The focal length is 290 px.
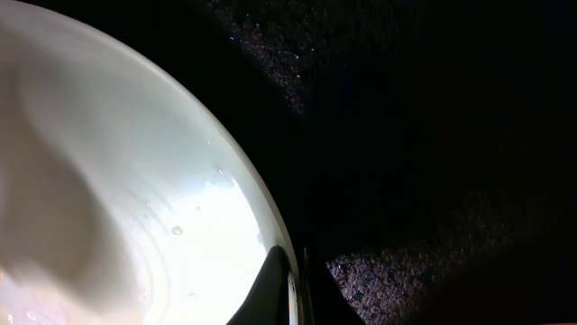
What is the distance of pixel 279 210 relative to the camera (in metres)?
0.094

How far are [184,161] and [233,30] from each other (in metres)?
0.044

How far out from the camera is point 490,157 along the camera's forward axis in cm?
8.3

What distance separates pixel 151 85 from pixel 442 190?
9.4cm

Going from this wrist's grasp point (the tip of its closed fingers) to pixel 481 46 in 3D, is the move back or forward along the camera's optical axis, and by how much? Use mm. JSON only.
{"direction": "back", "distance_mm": 19}

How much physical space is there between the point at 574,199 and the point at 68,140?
6.38 inches

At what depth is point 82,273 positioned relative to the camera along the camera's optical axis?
11.8cm

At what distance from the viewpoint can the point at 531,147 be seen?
0.263 feet

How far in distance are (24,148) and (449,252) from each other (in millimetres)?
153

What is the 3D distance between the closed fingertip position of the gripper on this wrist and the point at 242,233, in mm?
18

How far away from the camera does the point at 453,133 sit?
0.082 meters

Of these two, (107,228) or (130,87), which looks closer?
(130,87)

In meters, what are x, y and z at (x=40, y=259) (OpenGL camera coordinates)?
(-0.103, -0.041, -0.121)

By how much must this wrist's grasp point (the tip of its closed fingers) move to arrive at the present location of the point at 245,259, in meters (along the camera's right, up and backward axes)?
(-0.014, 0.001, -0.007)

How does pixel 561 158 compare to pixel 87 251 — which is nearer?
pixel 561 158

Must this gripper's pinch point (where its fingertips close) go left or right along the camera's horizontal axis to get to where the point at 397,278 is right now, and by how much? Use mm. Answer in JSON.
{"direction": "right", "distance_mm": 38}

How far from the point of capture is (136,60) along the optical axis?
0.088 meters

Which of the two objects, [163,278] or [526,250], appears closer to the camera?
[526,250]

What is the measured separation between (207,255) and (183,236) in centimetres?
1.1

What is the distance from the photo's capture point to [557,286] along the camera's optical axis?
90mm

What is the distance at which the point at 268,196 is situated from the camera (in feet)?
0.306

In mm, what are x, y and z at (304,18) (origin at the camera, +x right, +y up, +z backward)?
(5, 40, -81)

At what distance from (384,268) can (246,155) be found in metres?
0.059

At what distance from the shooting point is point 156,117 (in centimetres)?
9.4

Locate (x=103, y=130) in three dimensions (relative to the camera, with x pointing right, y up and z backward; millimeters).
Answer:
(-63, 11, -99)
